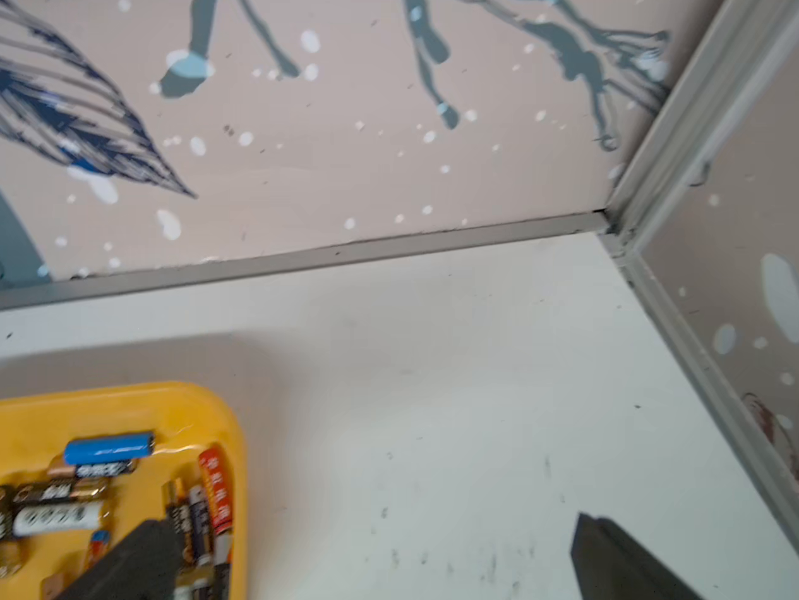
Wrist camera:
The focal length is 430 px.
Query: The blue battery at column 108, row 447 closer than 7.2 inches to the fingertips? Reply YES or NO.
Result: NO
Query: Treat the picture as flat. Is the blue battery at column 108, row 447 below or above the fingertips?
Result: above
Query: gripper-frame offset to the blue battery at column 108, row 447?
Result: left by 6.8 inches, down by 4.7 inches and forward by 5.8 inches
